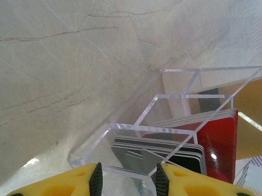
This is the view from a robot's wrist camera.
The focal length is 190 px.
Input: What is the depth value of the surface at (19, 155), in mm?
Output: 89
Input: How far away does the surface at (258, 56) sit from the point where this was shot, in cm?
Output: 37.1
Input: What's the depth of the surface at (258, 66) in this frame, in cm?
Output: 39.0
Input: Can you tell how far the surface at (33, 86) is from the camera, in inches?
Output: 3.4
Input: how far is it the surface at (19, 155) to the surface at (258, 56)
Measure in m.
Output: 0.423
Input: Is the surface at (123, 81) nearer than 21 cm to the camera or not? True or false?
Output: true
